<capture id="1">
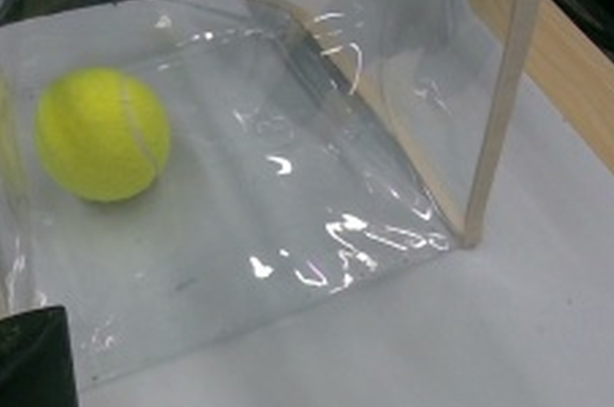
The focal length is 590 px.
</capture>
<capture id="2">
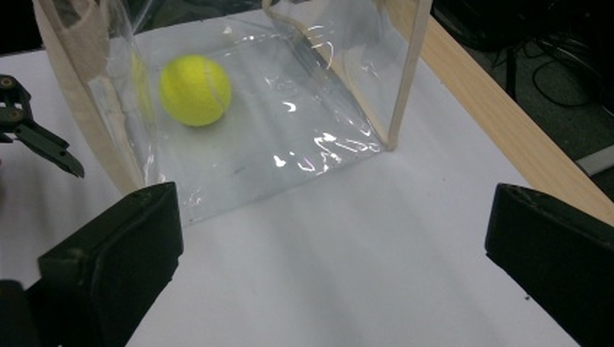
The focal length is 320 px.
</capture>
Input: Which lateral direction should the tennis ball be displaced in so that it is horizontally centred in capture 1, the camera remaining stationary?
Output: Right.
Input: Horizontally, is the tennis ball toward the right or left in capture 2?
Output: Left.
